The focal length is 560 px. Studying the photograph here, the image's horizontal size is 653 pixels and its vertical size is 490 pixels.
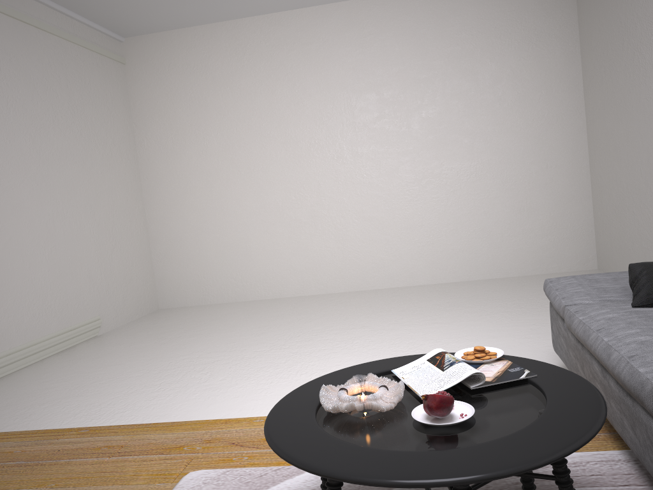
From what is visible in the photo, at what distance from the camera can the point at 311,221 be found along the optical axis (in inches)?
256

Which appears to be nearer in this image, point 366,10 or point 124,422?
point 124,422

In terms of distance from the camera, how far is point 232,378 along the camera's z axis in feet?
11.9

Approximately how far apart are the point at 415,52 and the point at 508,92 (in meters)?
1.10

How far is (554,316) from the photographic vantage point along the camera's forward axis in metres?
2.88

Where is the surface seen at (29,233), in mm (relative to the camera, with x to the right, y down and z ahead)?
(-2699, -99, 4765)

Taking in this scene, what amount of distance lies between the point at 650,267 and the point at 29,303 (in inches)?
180

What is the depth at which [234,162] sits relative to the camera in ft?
21.5

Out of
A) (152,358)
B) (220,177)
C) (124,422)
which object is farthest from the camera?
(220,177)

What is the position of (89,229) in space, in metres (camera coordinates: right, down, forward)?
(-2.58, -0.16, 5.61)

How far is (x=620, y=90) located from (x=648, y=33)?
75cm

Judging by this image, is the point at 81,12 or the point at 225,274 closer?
the point at 81,12

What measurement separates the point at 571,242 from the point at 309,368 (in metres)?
3.73

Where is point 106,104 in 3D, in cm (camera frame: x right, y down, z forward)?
(-264, -153, 616)

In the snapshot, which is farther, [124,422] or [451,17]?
[451,17]

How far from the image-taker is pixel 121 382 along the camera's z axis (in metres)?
3.82

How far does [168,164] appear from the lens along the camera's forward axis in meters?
6.66

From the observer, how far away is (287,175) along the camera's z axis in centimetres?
648

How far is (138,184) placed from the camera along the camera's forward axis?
6648 millimetres

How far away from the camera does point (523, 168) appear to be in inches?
241

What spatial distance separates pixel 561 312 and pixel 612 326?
0.51 metres

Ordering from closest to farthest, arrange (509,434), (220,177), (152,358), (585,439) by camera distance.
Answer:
(585,439), (509,434), (152,358), (220,177)

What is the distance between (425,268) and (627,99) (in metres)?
2.65
